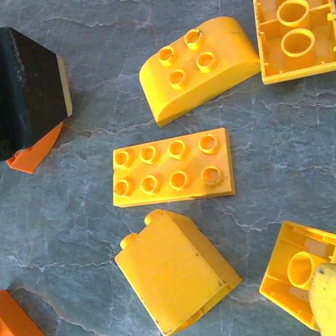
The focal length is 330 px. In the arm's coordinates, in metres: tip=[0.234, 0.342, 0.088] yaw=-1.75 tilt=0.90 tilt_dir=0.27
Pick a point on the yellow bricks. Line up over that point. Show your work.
Yellow bricks: at (174, 166)
Where the gripper would land: (194, 276)
Offset right in the image ≈ -0.016 m
Offset up in the image ≈ 0.051 m
Image right, in the arm's axes = (cos(yaw), sin(yaw)) = (cos(-1.75), sin(-1.75)) = (-0.178, -0.984)
Image up, in the arm's axes = (-sin(yaw), cos(yaw)) = (0.984, -0.178)
Move = offset right × image right + offset up × image up = -0.016 × (-0.178, -0.984) + 0.051 × (0.984, -0.178) = (0.053, 0.007) m
Goal = tip + move = (0.234, 0.342) + (0.053, 0.007) = (0.287, 0.349) m
Length of the move = √(0.053² + 0.007²) = 0.053 m
Already lined up (within 0.02 m)? 0.053 ≥ 0.02, so no
